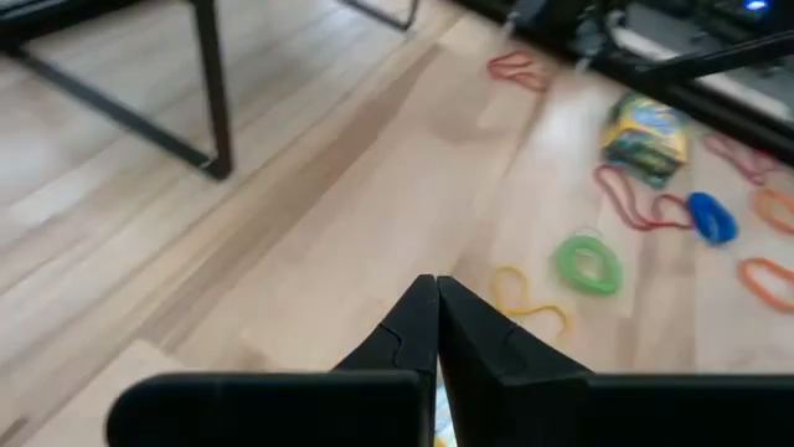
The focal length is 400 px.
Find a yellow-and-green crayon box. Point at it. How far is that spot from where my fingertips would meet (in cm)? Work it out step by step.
Where the fingertips would meet: pixel (437, 297), depth ~ 11.0 cm
Yellow-and-green crayon box: pixel (646, 143), depth ~ 40.3 cm
Ahead = object depth - fingertip depth = 40.3 - 11.0 = 29.3 cm
Right of the fingertips ~ 23.9 cm
Down from the fingertips ~ -10.4 cm
Total distance = sqrt(ahead**2 + right**2 + down**2) = sqrt(29.3**2 + 23.9**2 + (-10.4)**2) = 39.2 cm
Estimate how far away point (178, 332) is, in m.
0.220
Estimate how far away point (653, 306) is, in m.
0.311
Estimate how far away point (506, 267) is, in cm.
29.9
